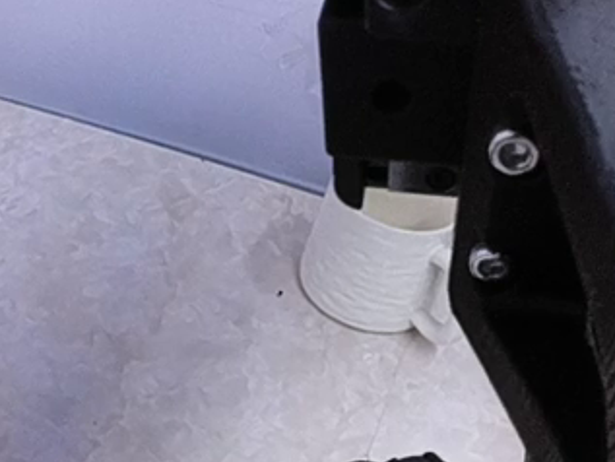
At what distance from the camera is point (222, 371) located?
0.408 m

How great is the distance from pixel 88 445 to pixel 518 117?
0.332 meters

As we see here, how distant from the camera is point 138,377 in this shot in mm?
392

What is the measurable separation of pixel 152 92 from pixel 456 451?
455 mm

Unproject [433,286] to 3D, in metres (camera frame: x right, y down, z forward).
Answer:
(0.083, 0.036, 0.445)

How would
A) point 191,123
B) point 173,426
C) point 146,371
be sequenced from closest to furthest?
point 173,426, point 146,371, point 191,123

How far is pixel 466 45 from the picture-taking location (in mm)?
85

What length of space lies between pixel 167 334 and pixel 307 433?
11.0 cm

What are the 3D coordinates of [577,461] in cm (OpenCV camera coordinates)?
(2.9, 2.4, 6.7)

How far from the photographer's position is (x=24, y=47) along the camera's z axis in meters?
0.671

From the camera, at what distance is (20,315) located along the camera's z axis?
409mm

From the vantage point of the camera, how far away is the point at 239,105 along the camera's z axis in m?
0.647

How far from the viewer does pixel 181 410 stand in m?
0.379

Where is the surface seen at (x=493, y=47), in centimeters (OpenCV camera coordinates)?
(2.2, -2.1, 7.6)

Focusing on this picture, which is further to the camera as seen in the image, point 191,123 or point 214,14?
point 191,123

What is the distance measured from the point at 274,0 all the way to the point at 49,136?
0.762 ft

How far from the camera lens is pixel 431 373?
44.1 centimetres

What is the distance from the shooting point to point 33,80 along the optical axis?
69.0 centimetres

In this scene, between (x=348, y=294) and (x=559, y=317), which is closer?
(x=559, y=317)

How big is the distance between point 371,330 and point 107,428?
190 mm

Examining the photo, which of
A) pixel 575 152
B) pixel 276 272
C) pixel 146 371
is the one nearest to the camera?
pixel 575 152

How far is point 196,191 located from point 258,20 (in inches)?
6.64
